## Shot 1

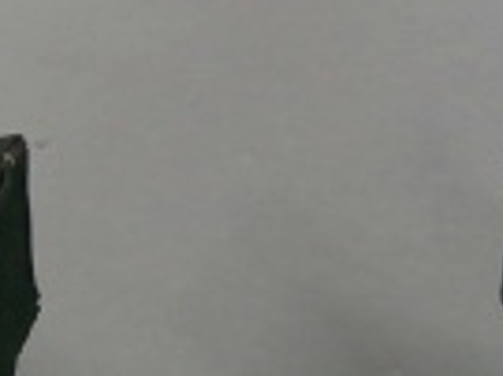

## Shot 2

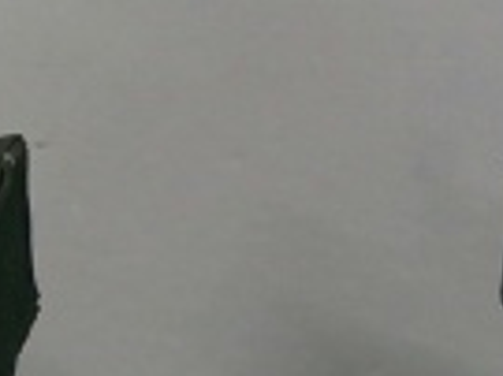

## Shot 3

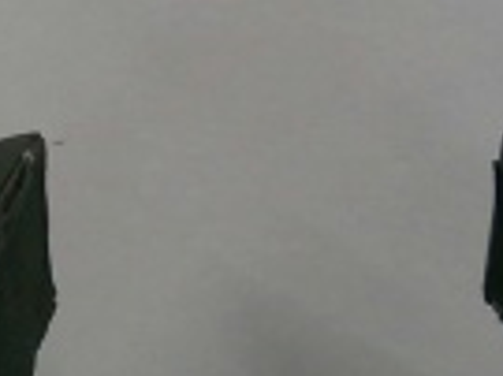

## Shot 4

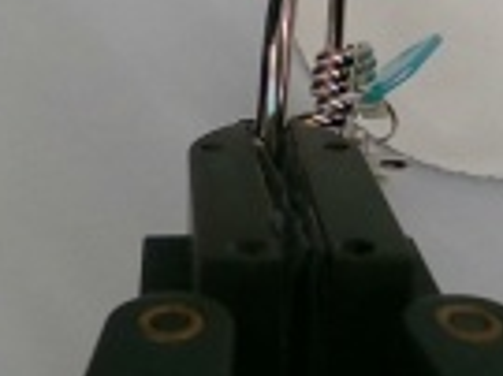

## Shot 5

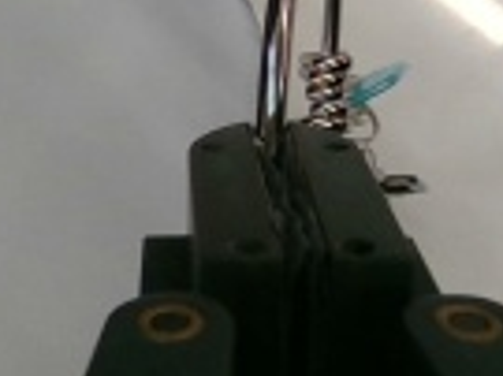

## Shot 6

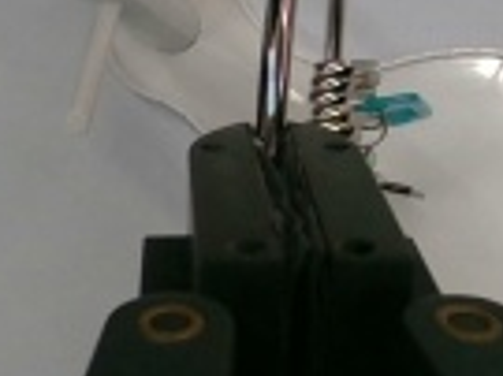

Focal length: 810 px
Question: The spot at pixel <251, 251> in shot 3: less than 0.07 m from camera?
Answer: nope

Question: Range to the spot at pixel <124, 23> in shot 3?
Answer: about 0.170 m

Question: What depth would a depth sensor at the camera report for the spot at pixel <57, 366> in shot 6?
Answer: about 0.330 m

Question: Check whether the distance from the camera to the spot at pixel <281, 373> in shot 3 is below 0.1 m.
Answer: nope

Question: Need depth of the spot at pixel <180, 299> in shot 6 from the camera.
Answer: about 0.078 m

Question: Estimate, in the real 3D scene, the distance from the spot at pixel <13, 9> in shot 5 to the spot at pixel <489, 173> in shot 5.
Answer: about 0.225 m

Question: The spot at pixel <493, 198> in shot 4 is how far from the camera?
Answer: about 0.320 m

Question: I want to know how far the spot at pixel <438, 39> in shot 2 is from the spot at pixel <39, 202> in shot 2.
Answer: about 0.087 m

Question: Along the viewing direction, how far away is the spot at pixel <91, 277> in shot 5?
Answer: about 0.360 m

